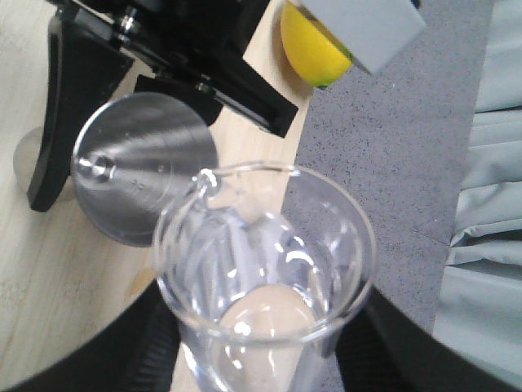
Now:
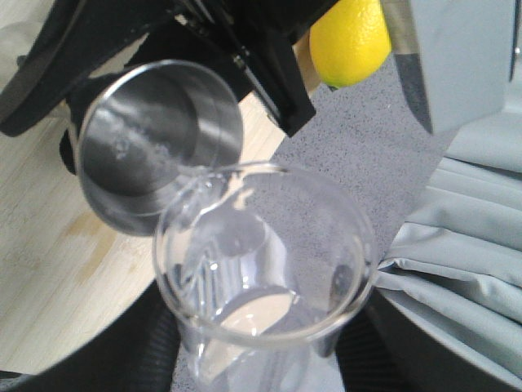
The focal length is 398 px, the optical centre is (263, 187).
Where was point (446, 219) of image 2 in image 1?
[502, 172]
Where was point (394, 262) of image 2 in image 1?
[465, 233]
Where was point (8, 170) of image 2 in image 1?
[65, 252]
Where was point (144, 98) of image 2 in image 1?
[120, 136]
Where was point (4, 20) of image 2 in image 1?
[24, 131]
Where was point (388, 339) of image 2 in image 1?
on the gripper
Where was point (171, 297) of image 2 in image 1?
moved
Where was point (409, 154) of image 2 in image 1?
[435, 123]
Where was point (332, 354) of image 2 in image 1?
on the gripper
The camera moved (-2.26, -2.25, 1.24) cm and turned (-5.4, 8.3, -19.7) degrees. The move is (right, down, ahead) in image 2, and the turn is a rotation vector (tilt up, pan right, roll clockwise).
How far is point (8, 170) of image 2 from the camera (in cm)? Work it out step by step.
In image 1: (65, 252)
Lens distortion: small
Without the rotation = (65, 252) rotated by (5.4, -8.3, 19.7) degrees = (-16, 132)
Shift in y = 132 - 170 = -38 px
Pixels from centre = 132 - 187 = -55 px
Depth = (focal length * move down - pixels from centre * move ahead) / shift = (398 * (-2.25) - (-55) * 1.24) / (-38) = (-895.5 - (-68.2)) / (-38) = -827.3 / (-38) = 21.8 cm
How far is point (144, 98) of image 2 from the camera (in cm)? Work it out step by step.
In image 1: (120, 136)
Lens distortion: small
Without the rotation = (120, 136) rotated by (5.4, -8.3, 19.7) degrees = (83, 34)
Shift in y = 34 - 98 = -64 px
Pixels from centre = 34 - 187 = -153 px
Depth = (focal length * move down - pixels from centre * move ahead) / shift = (398 * (-2.25) - (-153) * 1.24) / (-64) = (-895.5 - (-189.72)) / (-64) = -705.78 / (-64) = 11.0 cm
